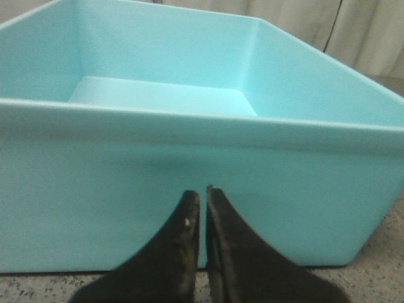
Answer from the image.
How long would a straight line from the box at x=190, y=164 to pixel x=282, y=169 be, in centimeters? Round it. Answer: 5
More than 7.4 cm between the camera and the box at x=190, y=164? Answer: yep
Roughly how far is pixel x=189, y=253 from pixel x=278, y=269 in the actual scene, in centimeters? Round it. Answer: 2
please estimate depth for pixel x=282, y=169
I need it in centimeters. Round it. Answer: 15
